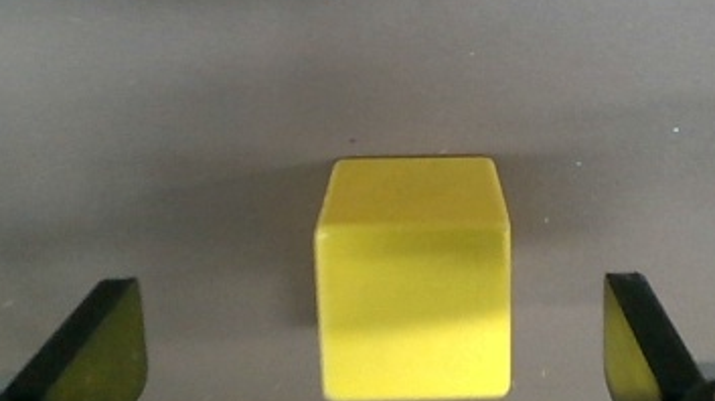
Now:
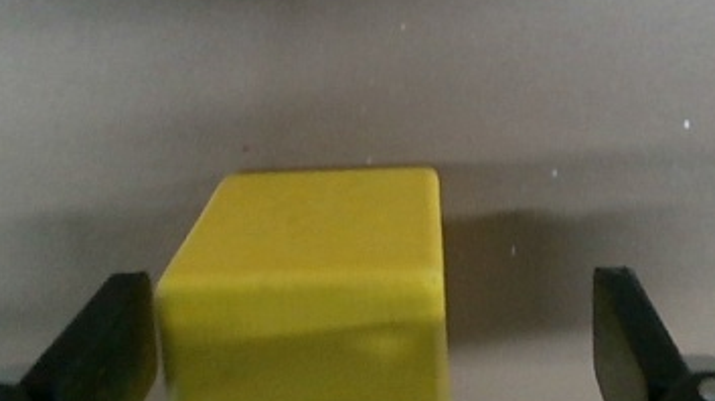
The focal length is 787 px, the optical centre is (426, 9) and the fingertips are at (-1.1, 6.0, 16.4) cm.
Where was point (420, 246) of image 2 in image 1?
[491, 209]
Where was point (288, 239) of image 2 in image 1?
[398, 202]
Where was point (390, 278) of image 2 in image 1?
[473, 226]
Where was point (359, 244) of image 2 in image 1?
[448, 200]
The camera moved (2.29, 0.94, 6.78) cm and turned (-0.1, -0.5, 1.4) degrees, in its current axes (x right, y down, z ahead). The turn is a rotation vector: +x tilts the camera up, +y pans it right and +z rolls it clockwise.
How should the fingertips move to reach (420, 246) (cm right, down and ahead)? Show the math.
Match in image 1: (491, 209)
Lens distortion: small
Without the rotation = (491, 209) rotated by (0.1, 0.5, -1.4) degrees = (503, 206)
Shift in x = 503 − 420 = 83 px
Pixels from centre = 503 − 426 = 77 px
Depth = (focal length × move right − pixels from centre × move ahead) / shift = (787 × 2.29 − 77 × 6.78) / 83 = (1802.23 − 522.06) / 83 = 1280.17 / 83 = 15.4 cm
Right of the camera = (x − centre x) × depth / focal length = (420 − 426) × 15.4 / 787 = -0.1 cm
Down from the camera = (y − centre y) × depth / focal length = (246 − 9) × 15.4 / 787 = 4.6 cm
From the fingertips = (right, down, depth) − fingertips = (-0.1, 4.6, 15.4) − (-1.1, 6.0, 16.4) = (1.0, -1.4, -1.0) cm
Between the fingers? maybe
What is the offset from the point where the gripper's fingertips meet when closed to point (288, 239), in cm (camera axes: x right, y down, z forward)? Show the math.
Match in image 1: (398, 202)
Lens distortion: small
Without the rotation = (398, 202) rotated by (0.1, 0.5, -1.4) degrees = (410, 201)
Shift in x = 410 − 288 = 122 px
Pixels from centre = 410 − 426 = -16 px
Depth = (focal length × move right − pixels from centre × move ahead) / shift = (787 × 2.29 − (-16) × 6.78) / 122 = (1802.23 − (-108.48)) / 122 = 1910.71 / 122 = 15.7 cm
Right of the camera = (x − centre x) × depth / focal length = (288 − 426) × 15.7 / 787 = -2.8 cm
Down from the camera = (y − centre y) × depth / focal length = (239 − 9) × 15.7 / 787 = 4.6 cm
From the fingertips = (right, down, depth) − fingertips = (-2.8, 4.6, 15.7) − (-1.1, 6.0, 16.4) = (-1.7, -1.4, -0.7) cm
Between the fingers? maybe
